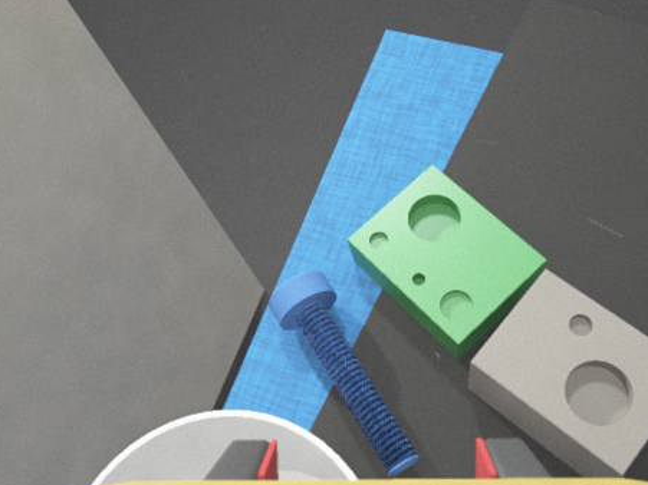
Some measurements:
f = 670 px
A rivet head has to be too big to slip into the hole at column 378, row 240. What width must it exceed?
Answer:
1.1 cm
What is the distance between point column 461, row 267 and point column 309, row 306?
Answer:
9.0 cm
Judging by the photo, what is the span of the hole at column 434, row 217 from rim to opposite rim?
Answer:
3.1 cm
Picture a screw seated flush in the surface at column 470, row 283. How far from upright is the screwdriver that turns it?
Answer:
1 degree
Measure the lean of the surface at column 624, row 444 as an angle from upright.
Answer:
90 degrees
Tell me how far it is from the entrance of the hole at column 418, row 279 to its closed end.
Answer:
0.8 cm
